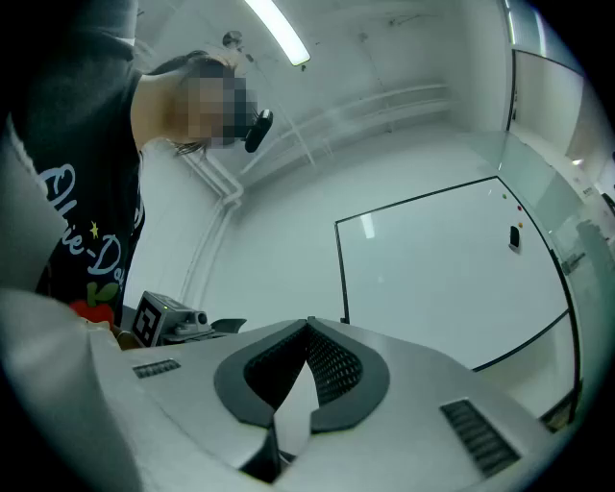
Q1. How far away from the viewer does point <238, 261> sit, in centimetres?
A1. About 163.9 cm from the camera.

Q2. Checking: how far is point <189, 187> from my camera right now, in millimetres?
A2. 1483 mm or so.

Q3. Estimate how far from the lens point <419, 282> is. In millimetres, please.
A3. 503 mm.

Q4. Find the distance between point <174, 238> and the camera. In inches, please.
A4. About 47.6 in.

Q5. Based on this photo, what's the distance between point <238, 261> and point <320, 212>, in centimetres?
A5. 111.1 cm or so.

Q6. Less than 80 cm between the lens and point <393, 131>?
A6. no

